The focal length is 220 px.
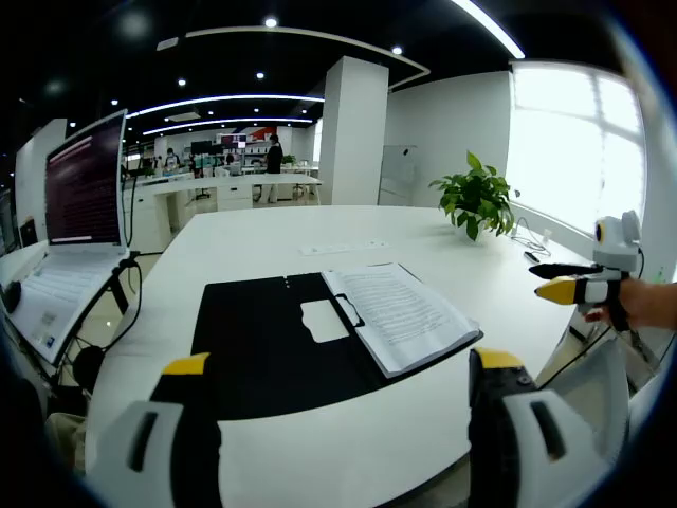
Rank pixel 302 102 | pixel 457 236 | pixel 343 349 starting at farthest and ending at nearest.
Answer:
1. pixel 302 102
2. pixel 457 236
3. pixel 343 349

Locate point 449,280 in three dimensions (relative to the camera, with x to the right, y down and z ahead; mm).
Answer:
(280, 70, 528)

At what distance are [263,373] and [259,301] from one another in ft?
0.562

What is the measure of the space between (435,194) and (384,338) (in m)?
3.014

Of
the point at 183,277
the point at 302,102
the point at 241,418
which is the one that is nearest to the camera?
the point at 241,418

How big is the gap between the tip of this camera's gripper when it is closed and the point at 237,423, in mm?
195

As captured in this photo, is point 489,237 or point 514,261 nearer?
point 514,261

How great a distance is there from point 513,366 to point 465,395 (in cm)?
23.7

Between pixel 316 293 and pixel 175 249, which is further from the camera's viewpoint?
pixel 175 249

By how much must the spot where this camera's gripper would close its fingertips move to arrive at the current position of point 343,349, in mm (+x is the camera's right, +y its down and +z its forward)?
(0, 86, 199)

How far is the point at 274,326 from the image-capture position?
0.347 meters

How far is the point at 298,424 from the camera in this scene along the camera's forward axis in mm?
195

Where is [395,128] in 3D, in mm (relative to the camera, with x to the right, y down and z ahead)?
(976, -2263, 3490)

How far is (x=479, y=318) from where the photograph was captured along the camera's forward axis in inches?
15.28

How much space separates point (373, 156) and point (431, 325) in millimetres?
2973

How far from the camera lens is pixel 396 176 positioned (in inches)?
134.58

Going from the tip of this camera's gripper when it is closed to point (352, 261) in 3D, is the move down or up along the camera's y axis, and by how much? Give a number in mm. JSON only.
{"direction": "up", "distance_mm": 37}

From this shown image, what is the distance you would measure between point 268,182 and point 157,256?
158.1cm

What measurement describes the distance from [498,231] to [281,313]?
0.957 m

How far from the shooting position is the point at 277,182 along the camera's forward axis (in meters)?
2.354

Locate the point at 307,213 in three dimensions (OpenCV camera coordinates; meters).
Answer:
(-0.160, -0.192, 1.035)

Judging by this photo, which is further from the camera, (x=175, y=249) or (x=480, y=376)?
(x=175, y=249)

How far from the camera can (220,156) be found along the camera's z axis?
13.646 ft

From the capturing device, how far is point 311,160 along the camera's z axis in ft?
20.683

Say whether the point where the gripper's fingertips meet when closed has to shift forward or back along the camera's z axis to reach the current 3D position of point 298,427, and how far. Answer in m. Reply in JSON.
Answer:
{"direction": "forward", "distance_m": 0.077}

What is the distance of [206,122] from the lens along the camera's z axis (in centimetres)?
477.5

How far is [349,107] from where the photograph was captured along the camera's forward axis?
246.7 centimetres
